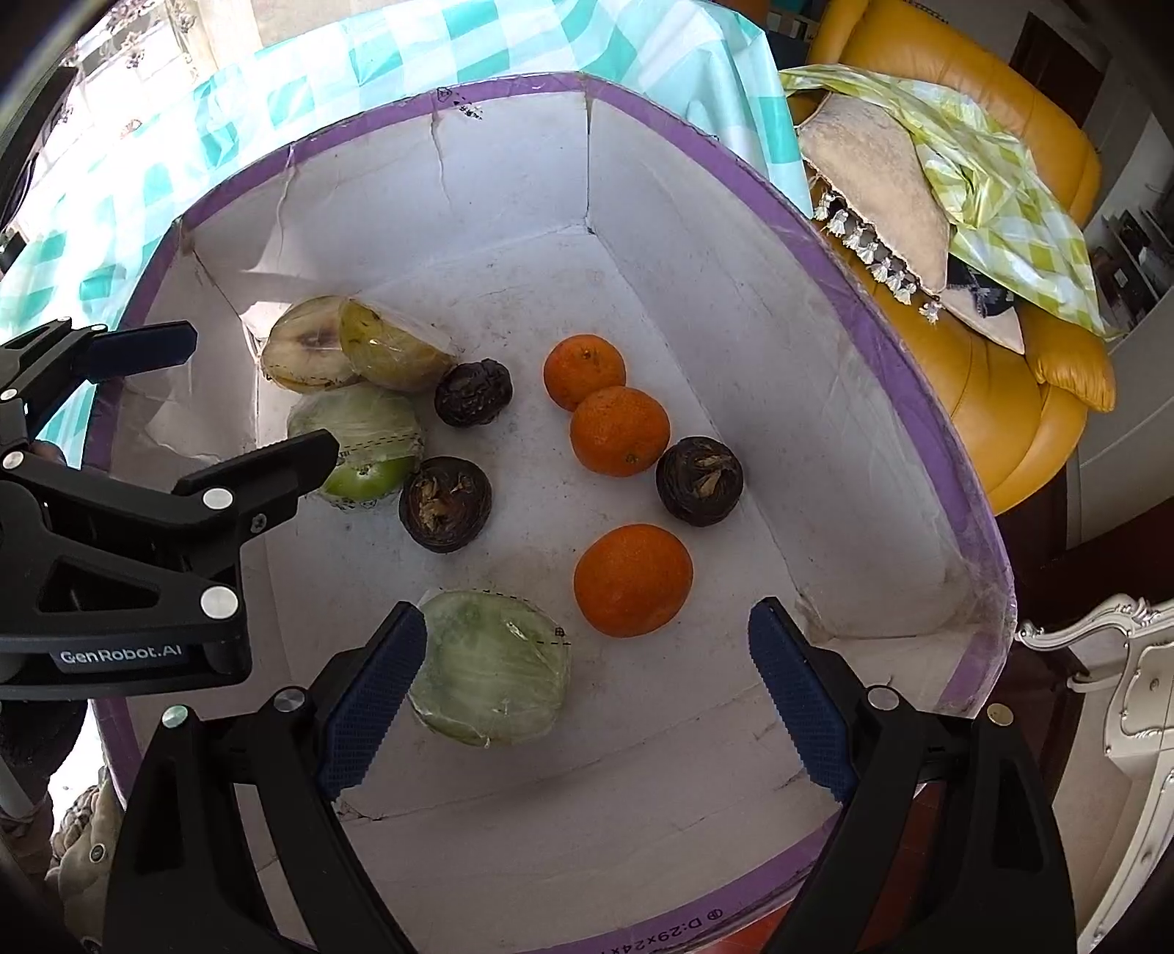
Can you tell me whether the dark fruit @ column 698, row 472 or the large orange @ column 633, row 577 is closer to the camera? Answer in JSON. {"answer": "large orange"}
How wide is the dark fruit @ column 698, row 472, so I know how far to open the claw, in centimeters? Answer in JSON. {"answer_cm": 3.8}
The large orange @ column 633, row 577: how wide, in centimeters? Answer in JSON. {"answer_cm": 4.4}
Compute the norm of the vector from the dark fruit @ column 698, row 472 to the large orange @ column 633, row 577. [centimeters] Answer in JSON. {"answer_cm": 5.5}
